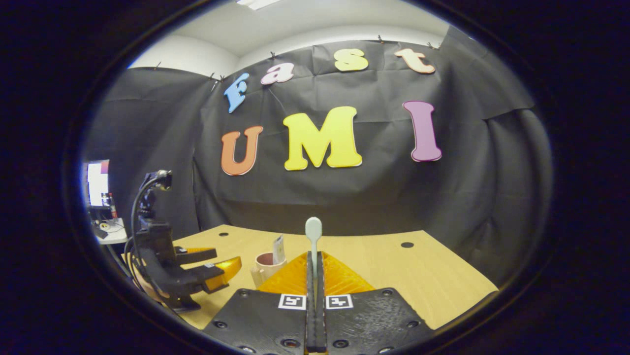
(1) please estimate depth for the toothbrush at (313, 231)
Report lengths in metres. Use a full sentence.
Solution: The camera is separated from the toothbrush at (313, 231) by 0.14m.
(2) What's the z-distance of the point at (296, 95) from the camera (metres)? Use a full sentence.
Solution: The range from the camera to the point at (296, 95) is 0.73m.
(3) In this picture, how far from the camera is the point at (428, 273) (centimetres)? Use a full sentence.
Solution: The range from the camera to the point at (428, 273) is 27cm.
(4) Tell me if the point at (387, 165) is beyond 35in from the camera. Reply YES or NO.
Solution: NO
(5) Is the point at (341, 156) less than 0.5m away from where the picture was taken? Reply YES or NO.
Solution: NO
